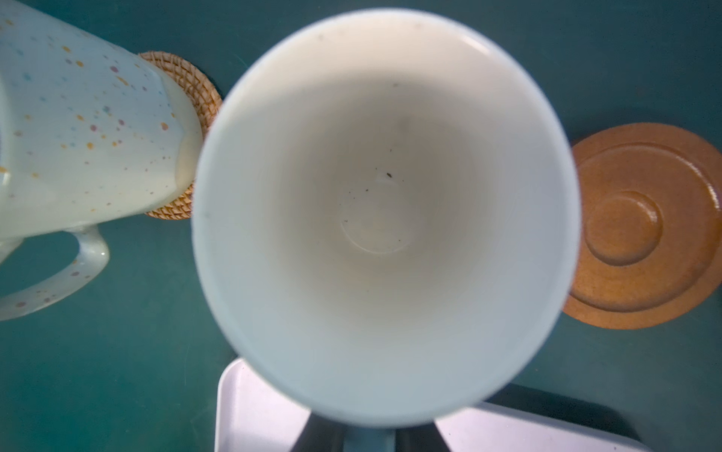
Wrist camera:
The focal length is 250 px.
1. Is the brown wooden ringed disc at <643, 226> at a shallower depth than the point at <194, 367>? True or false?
true
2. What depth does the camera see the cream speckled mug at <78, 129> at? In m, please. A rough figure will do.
around 0.09m
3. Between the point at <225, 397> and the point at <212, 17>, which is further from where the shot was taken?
the point at <225, 397>
